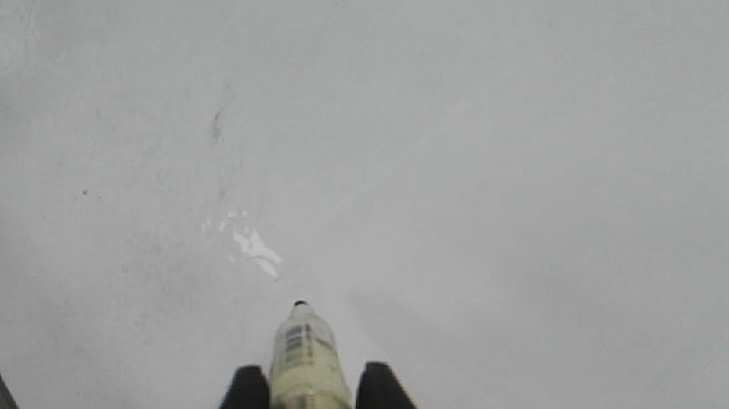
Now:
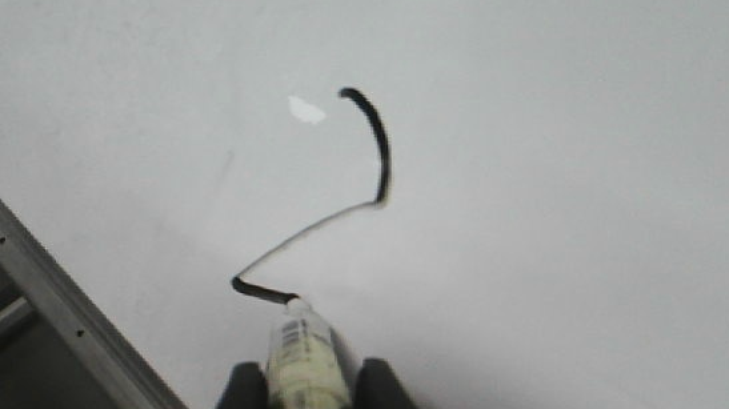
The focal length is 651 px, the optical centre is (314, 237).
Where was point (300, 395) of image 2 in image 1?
moved
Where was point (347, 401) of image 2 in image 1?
on the gripper
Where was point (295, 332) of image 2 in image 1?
moved
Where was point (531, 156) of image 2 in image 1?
out of view
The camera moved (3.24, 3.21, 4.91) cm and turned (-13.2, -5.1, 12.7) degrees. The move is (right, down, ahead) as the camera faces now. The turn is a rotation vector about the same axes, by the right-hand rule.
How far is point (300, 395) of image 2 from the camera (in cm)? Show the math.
In image 1: it moved, so can't triangulate
Depth ≈ 8.8 cm
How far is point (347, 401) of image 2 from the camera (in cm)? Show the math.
In image 1: it moves with the camera, so can't triangulate
Depth ≈ 9.4 cm
